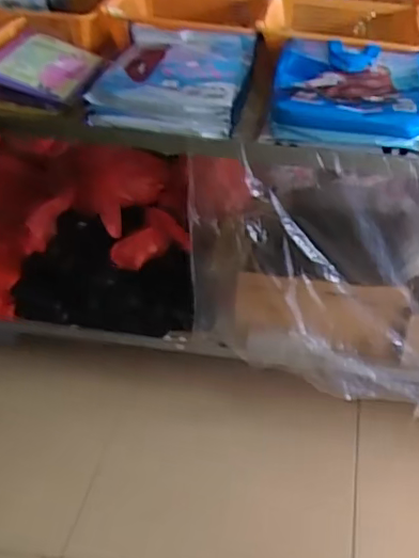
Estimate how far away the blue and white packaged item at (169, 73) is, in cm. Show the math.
Edges: (87, 90), (241, 107)
Actual span ≈ 31.7 cm
Span in the image = √((241 − 87)² + (107 − 90)²) = 155 px
Focal length ≈ 610 px
Depth = focal length × actual span ÷ span in the image = 610 × 31.7 ÷ 155 = 124.8 cm
